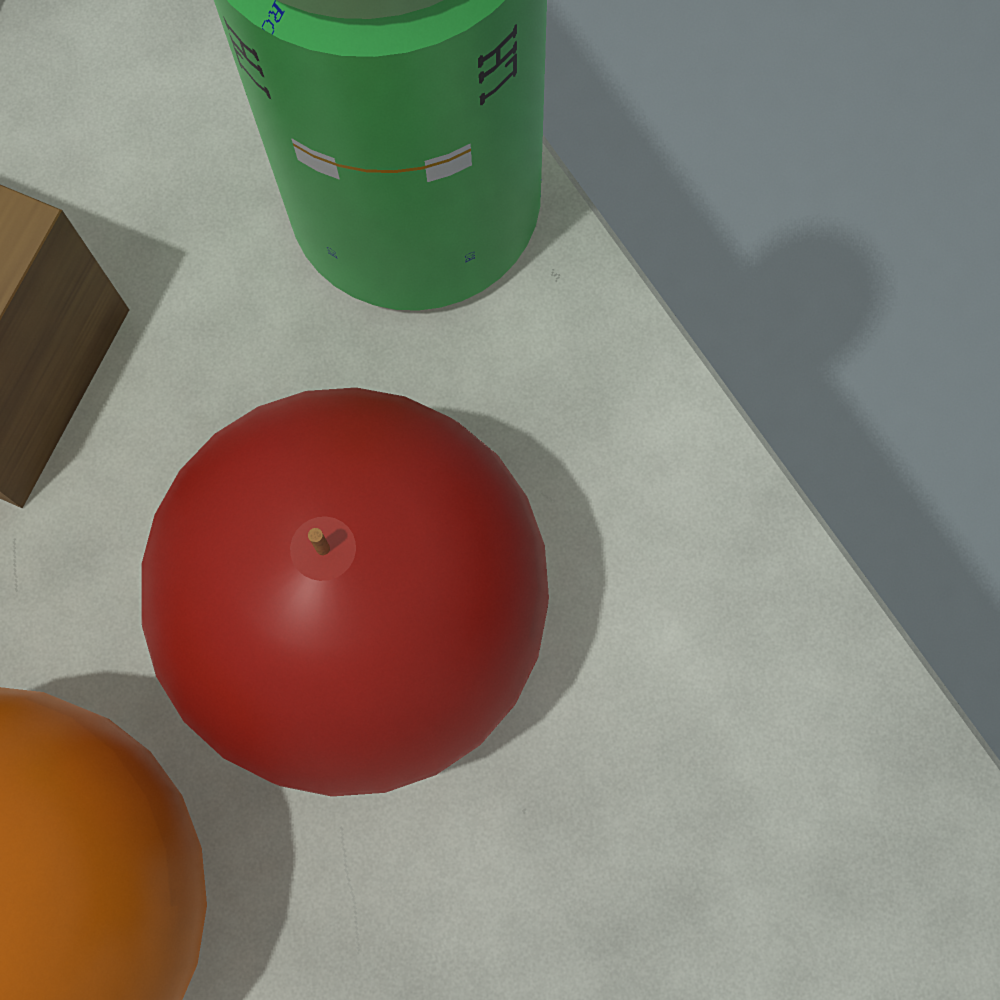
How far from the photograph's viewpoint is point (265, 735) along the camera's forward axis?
263 millimetres

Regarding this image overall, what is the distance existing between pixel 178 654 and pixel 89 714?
1.06 inches

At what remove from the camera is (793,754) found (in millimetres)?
321

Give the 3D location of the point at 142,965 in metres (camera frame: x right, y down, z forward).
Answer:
(-0.063, 0.082, 0.256)

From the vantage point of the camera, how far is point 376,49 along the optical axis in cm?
23.7

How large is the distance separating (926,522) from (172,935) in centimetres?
79.7

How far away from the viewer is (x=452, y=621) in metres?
0.260

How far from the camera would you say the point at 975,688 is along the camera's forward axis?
3.111 ft

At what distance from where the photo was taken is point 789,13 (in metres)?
1.079

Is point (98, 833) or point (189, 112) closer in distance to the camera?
point (98, 833)

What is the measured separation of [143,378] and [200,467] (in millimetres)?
80

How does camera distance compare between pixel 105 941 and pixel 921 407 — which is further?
pixel 921 407

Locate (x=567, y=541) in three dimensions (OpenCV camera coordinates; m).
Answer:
(0.016, 0.010, 0.334)

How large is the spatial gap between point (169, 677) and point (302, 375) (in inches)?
3.85

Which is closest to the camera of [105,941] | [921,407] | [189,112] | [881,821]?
[105,941]

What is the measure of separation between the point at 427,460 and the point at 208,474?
41mm

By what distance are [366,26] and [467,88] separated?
2.6cm

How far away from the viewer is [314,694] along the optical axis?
25.7 cm

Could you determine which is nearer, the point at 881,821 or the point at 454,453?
the point at 454,453

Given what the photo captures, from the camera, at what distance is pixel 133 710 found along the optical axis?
1.067 ft

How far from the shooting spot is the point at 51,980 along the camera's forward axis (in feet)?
0.798

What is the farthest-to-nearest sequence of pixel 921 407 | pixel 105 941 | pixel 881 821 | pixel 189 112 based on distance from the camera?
pixel 921 407 → pixel 189 112 → pixel 881 821 → pixel 105 941

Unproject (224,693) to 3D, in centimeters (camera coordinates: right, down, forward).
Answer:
(-5.0, 3.5, 26.2)
